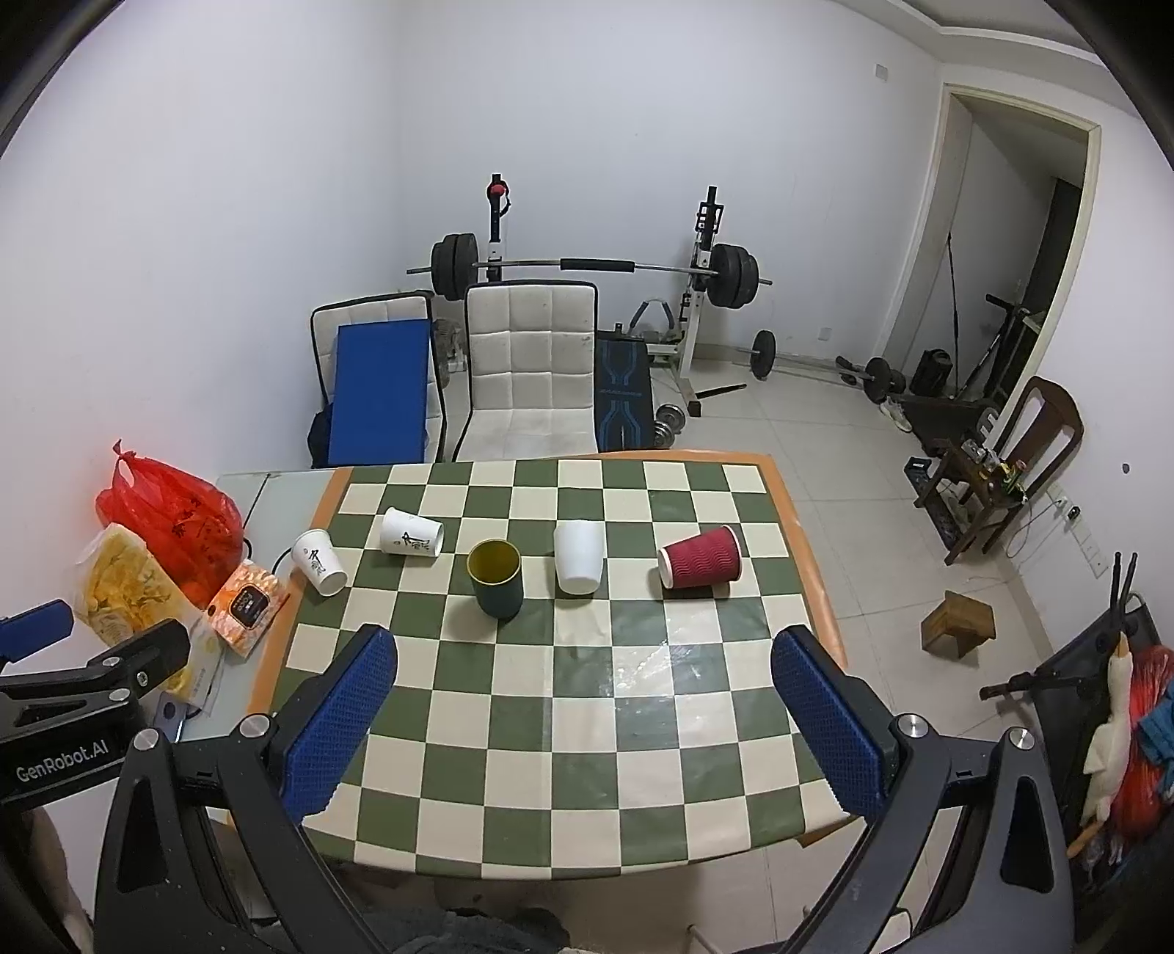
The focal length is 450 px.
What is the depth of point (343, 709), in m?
0.080
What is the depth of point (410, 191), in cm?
176.3
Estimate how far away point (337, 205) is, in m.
1.164
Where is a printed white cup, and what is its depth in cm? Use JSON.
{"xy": [315, 558], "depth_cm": 60.7}
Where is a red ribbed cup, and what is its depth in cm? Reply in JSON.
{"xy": [706, 558], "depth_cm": 63.5}
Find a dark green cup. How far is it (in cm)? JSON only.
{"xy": [495, 561], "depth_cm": 60.6}
